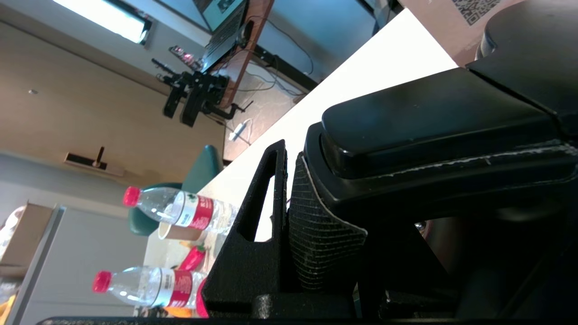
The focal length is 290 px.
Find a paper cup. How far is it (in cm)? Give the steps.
Position in the image: (171, 231)
Endpoints: (158, 230), (200, 237)
Size in pixels = √((200 - 158)² + (237 - 230)²) = 43 px
Real size ≈ 9.8 cm
Depth = focal length × real size / size in pixels = 290 × 9.8 / 43 = 66.1 cm
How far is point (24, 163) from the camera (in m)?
1.93
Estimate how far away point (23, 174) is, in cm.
189.8
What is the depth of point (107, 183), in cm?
220.5
